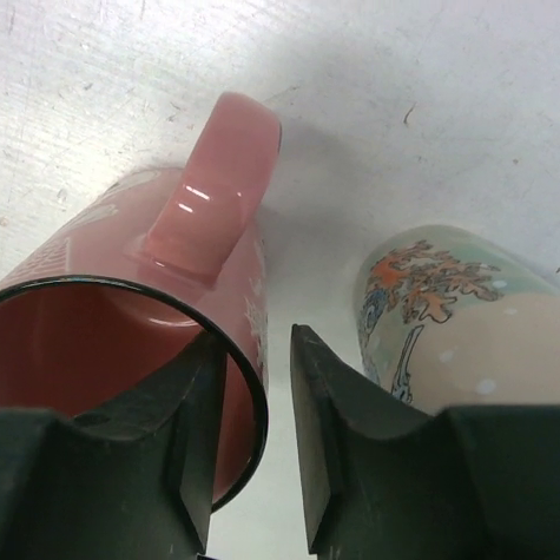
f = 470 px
> Any idea how wide the handle is? Tell me briefly.
Probably around 1.8 centimetres.
> So how long's the handle? Tell me briefly.
Looks like 4.7 centimetres.
